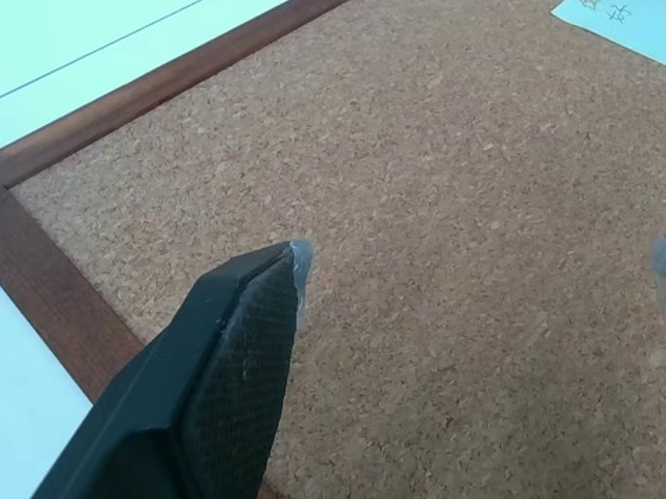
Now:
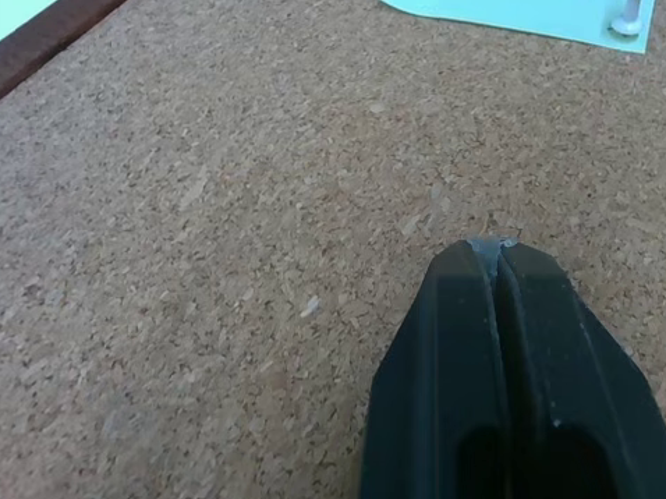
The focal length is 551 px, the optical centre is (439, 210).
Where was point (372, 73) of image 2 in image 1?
[541, 49]
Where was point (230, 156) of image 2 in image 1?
[456, 70]
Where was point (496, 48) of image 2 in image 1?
[615, 55]
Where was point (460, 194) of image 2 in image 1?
[574, 120]
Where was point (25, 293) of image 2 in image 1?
[349, 103]
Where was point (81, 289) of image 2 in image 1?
[376, 108]
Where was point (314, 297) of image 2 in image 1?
[490, 143]
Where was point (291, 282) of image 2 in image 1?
[480, 134]
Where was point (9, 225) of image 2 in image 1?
[340, 71]
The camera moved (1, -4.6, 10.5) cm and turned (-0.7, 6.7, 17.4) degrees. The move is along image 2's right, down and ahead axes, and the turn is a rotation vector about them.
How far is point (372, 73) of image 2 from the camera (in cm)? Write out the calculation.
Match in image 1: (541, 49)
Lens distortion: small
Without the rotation = (541, 49) rotated by (0.7, -6.7, -17.4) degrees = (423, 30)
Parallax in x = 423 - 372 = 51 px
Pixels from centre = 423 - 439 = -16 px
Depth = (focal length · move right - pixels from centre · move ahead) / parallax = (551 · 1 - (-16) · 10.5) / 51 = (551 - (-168)) / 51 = 719 / 51 = 14.1 cm
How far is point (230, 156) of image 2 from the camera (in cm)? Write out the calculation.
Match in image 1: (456, 70)
Lens distortion: small
Without the rotation = (456, 70) rotated by (0.7, -6.7, -17.4) degrees = (348, 73)
Parallax in x = 348 - 230 = 118 px
Pixels from centre = 348 - 439 = -91 px
Depth = (focal length · move right - pixels from centre · move ahead) / parallax = (551 · 1 - (-91) · 10.5) / 118 = (551 - (-955.5)) / 118 = 1506.5 / 118 = 12.8 cm
